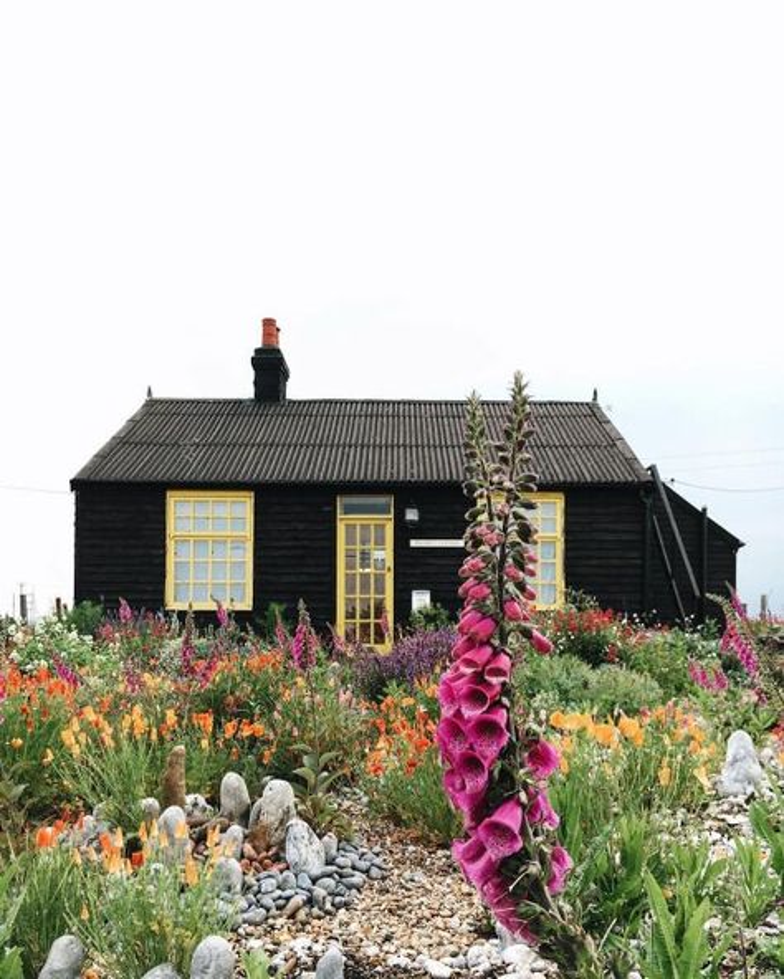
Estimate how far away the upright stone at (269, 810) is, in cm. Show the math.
Edges: (288, 782), (255, 847)
Real span: about 34.2 cm
Span in pixels = sqrt((288 - 255)^2 + (847 - 782)^2) = 73 px
Focal length: about 1010 px
Depth = focal length * real span / span in pixels = 1010 * 34.2 / 73 = 473.2 cm
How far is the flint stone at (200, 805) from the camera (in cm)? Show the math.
Edges: (184, 808), (213, 808)
Real span: about 14.5 cm
Span in pixels = 213 - 184 = 29 px
Depth = focal length * real span / span in pixels = 1010 * 14.5 / 29 = 505.0 cm
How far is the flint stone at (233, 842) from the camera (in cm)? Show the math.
Edges: (237, 824), (237, 860)
Real span: about 16.2 cm
Span in pixels = 860 - 824 = 36 px
Depth = focal length * real span / span in pixels = 1010 * 16.2 / 36 = 454.5 cm
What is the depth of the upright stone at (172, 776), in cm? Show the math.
Edges: (175, 745), (175, 805)
Real span: about 27.8 cm
Span in pixels = 805 - 745 = 60 px
Depth = focal length * real span / span in pixels = 1010 * 27.8 / 60 = 468.0 cm
